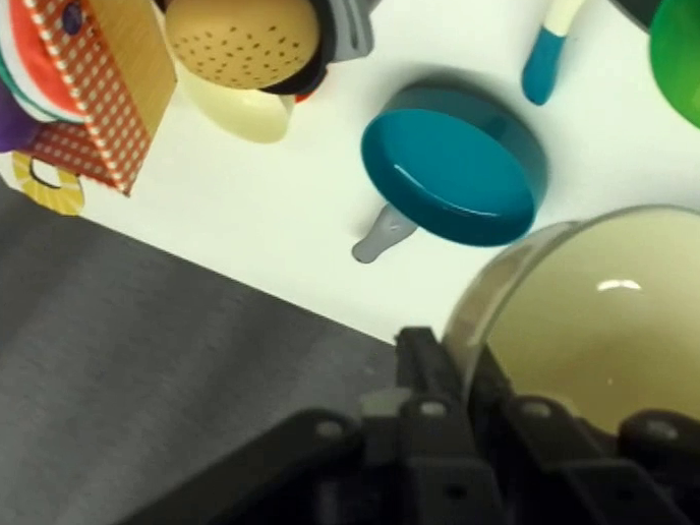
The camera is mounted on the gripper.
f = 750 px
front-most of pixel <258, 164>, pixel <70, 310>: Pixel <258, 164>
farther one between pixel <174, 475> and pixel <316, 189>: Pixel <174, 475>
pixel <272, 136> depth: 49 cm
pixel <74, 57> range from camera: 43 cm
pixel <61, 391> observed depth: 127 cm
